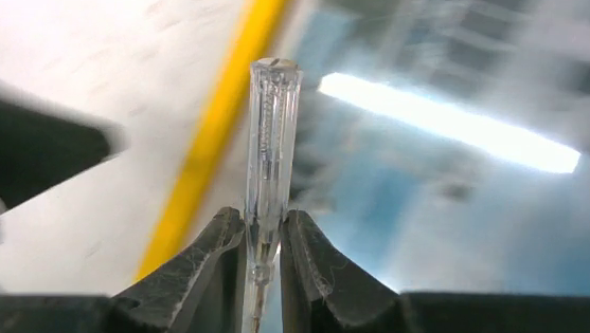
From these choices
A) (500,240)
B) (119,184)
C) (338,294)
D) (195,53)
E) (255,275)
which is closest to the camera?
(338,294)

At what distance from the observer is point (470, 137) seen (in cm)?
25.5

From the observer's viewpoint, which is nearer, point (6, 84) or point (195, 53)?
point (195, 53)

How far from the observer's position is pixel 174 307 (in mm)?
70

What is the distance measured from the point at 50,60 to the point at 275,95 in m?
0.41

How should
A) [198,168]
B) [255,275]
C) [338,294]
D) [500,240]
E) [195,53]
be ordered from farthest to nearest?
[195,53] > [198,168] > [500,240] > [255,275] > [338,294]

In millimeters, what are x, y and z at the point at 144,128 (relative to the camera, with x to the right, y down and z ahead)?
(-125, -32, 374)

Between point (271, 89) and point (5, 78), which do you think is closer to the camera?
point (271, 89)

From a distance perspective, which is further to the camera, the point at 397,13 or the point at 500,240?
the point at 397,13

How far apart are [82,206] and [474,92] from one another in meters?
0.34

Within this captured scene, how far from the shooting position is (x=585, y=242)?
229 mm

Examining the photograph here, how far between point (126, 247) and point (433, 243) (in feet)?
0.81

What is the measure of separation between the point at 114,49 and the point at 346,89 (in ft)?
0.74

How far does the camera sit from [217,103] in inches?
12.25

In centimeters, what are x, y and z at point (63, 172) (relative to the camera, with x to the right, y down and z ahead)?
(-10.9, 0.3, 20.9)

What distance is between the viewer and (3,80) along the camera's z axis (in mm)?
477

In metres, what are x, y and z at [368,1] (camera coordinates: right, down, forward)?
(0.045, -0.103, 0.288)

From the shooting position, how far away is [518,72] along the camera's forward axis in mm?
247

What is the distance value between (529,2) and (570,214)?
112mm

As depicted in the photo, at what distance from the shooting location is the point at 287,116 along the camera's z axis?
119 millimetres

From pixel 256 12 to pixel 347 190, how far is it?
132mm

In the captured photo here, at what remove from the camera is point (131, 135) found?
38.0 centimetres

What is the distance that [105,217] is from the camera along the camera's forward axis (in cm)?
39.0
